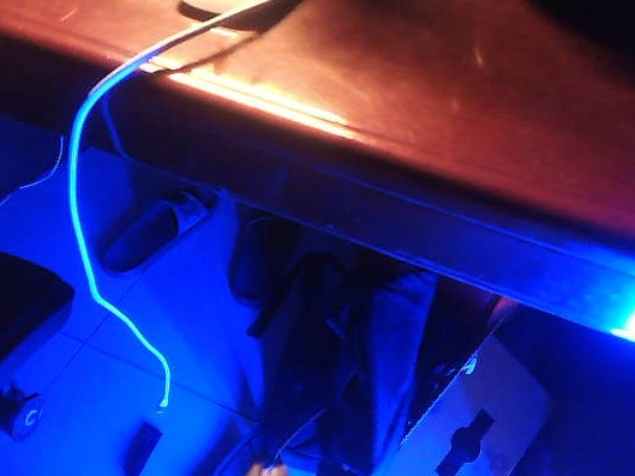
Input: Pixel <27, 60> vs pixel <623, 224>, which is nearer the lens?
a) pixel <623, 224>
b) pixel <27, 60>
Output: a)
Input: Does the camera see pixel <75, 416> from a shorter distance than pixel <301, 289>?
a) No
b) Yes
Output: b)
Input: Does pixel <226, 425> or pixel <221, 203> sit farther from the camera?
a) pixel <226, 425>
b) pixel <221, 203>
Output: b)
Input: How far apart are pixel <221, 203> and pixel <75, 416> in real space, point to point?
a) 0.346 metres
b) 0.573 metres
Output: b)
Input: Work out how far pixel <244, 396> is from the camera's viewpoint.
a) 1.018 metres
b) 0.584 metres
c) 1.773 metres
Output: a)
